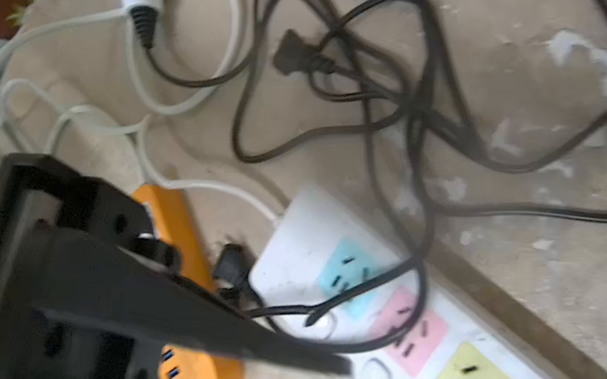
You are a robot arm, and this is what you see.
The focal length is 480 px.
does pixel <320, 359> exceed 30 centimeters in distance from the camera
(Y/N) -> N
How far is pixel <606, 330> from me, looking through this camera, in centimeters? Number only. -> 24.0
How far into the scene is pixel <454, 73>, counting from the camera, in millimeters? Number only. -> 294
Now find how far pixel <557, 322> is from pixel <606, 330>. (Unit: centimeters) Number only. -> 2.2
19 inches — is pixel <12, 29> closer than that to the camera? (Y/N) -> N
